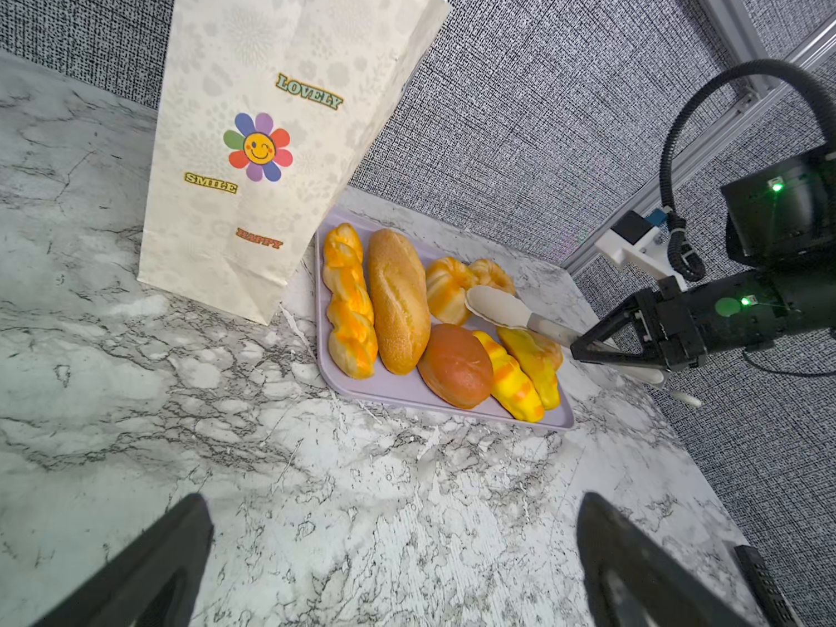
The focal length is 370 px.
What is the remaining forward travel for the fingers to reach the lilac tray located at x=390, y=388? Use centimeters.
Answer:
24.4 cm
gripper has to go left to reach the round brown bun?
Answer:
no
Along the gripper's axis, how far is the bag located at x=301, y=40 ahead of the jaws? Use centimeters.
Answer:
17.8 cm
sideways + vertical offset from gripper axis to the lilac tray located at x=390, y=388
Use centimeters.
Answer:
right by 0.6 cm, down by 15.9 cm
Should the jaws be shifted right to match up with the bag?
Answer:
no
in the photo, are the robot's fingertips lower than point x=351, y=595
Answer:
no
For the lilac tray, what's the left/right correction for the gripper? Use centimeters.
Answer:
right by 0.6 cm
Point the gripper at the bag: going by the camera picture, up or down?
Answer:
up
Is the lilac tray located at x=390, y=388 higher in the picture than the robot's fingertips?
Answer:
yes
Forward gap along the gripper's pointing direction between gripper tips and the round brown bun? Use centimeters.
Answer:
26.4 cm
